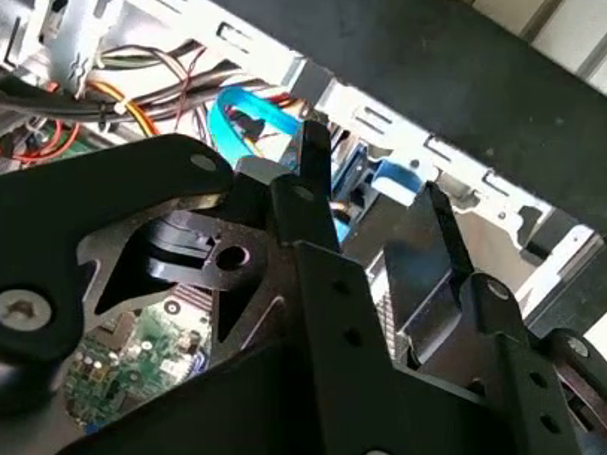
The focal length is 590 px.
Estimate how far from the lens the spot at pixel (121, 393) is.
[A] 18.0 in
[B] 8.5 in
[A]
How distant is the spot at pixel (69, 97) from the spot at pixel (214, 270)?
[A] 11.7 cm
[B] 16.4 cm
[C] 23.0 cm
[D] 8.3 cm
[C]
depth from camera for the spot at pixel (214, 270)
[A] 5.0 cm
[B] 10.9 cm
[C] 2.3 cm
[B]
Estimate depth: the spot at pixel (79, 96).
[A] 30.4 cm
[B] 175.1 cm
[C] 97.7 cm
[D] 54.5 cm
[A]
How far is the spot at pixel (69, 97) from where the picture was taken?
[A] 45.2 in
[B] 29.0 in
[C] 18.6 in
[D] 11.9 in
[D]
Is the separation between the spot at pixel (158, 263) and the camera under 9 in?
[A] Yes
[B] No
[A]
